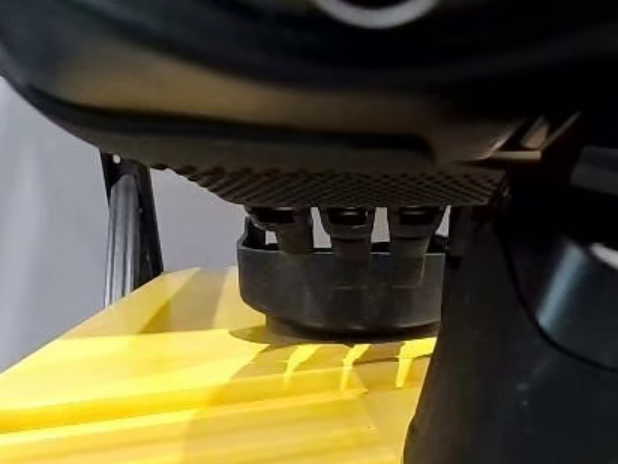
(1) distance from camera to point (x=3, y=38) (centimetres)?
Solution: ~5.4cm
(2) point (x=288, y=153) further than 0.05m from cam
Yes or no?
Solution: yes
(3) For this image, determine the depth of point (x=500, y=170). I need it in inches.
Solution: ~2.7in
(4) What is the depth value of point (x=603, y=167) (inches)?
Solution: ~2.1in
